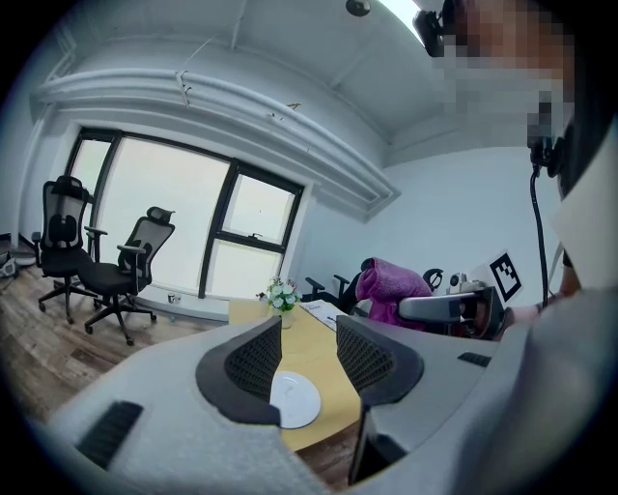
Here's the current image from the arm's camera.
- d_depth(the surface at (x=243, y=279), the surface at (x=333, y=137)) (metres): 0.63
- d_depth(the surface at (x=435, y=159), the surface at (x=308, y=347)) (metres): 0.90
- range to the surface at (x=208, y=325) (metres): 1.22
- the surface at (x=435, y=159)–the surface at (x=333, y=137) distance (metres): 1.39
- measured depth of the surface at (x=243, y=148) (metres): 1.28
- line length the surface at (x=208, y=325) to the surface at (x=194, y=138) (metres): 1.93
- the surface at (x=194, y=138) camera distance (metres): 1.06
